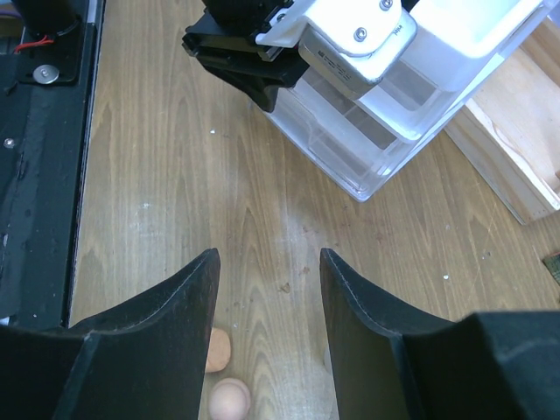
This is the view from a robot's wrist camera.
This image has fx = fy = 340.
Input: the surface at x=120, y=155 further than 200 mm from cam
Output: yes
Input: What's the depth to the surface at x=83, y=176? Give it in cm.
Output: 39.2
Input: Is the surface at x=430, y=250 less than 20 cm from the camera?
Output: no
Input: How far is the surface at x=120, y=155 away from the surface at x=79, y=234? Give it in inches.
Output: 4.0
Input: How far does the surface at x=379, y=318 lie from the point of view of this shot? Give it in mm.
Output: 74
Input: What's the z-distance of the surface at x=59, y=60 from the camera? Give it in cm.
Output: 43.5
